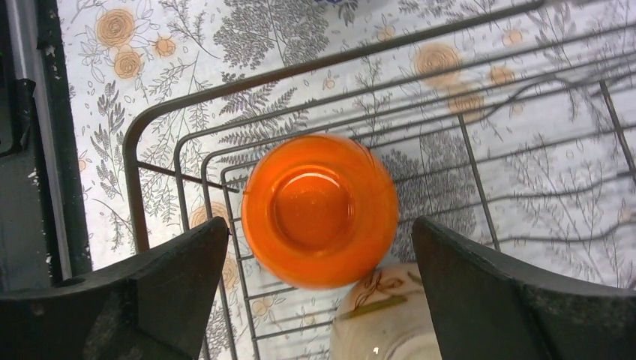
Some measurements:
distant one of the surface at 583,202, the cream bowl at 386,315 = surface at 583,202
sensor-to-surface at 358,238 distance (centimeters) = 19.9
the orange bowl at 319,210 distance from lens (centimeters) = 19.4
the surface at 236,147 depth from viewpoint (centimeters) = 26.1
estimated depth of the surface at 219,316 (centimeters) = 26.9
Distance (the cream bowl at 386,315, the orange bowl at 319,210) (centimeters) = 7.1
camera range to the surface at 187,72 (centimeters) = 29.8
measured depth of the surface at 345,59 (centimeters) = 17.5
